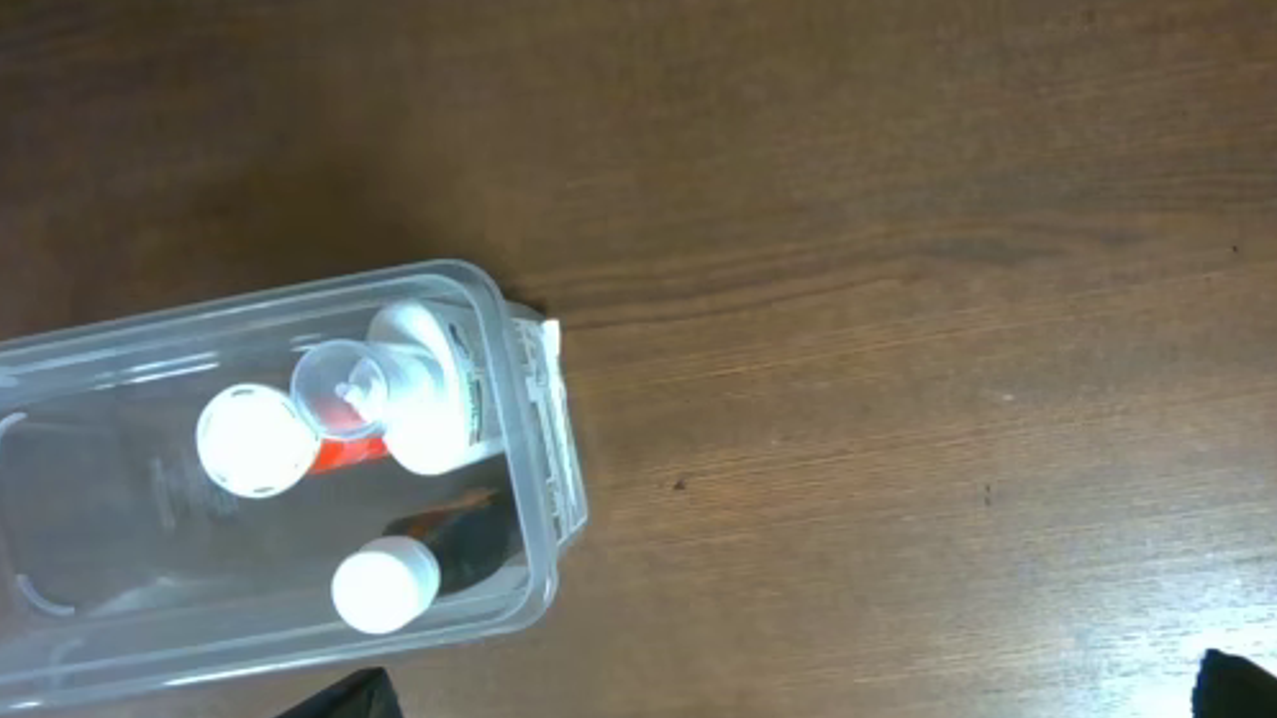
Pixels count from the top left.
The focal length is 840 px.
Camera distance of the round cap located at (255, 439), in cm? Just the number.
25.0

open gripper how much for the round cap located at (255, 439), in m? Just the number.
0.034

